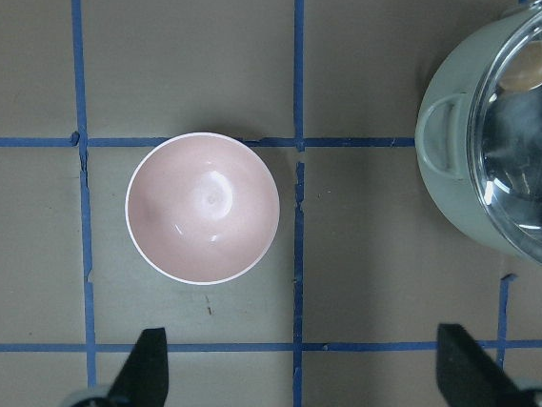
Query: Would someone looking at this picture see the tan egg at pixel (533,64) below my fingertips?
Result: No.
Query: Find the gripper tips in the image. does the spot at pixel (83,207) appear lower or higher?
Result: The spot at pixel (83,207) is higher in the image.
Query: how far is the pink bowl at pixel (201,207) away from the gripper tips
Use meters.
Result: It measures 0.337 meters.
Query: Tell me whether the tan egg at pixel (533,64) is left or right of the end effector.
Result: Looks like right.
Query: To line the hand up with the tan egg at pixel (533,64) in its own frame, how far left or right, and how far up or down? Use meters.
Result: The gripper should go 0.239 meters right and 0.138 meters up.
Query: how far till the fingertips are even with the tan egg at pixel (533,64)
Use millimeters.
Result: 264 millimeters along the approach axis.
